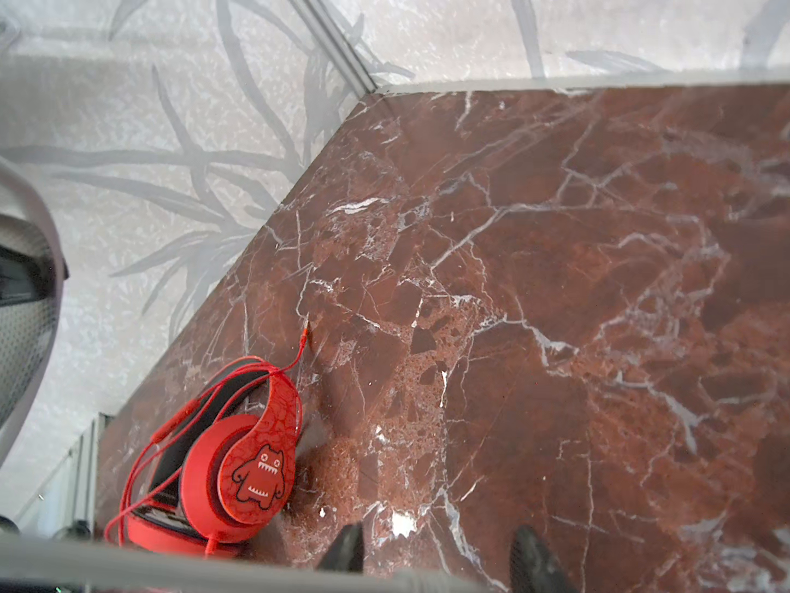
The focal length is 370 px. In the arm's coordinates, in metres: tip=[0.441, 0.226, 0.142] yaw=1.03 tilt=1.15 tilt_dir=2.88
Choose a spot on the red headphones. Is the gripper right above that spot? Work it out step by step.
Red headphones: at (239, 465)
Going straight down, the gripper lands at: (566, 570)
Error right in the image: about -0.200 m
Error up in the image: about 0.065 m
Image right, in the arm's axes = (cos(yaw), sin(yaw)) = (cos(1.03), sin(1.03)) = (0.515, 0.857)
Image up, in the arm's axes = (-sin(yaw), cos(yaw)) = (-0.857, 0.515)
Move = error right * image right + error up * image up = -0.200 * (0.515, 0.857) + 0.065 * (-0.857, 0.515) = (-0.159, -0.138) m
Target = tip + move = (0.441, 0.226) + (-0.159, -0.138) = (0.282, 0.088) m
Distance to move = sqrt((-0.159)^2 + (-0.138)^2) = 0.211 m
Lined up (within 0.02 m)? 0.211 >= 0.02, so no
